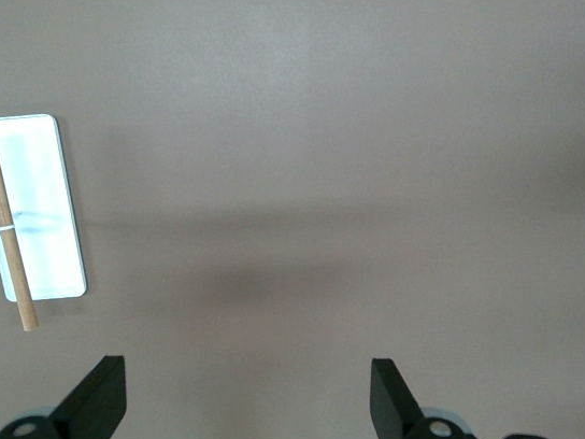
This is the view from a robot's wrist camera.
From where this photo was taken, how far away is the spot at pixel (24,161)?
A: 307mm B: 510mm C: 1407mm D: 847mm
B
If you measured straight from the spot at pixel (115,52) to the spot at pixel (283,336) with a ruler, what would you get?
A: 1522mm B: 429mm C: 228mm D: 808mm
B
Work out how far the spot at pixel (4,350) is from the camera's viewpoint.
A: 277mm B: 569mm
B
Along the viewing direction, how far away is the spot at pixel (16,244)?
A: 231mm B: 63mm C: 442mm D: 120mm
C
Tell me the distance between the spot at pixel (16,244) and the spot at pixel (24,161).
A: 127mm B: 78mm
A
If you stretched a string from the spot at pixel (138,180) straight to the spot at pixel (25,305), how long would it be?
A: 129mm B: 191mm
B
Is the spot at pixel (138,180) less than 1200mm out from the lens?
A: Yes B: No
A
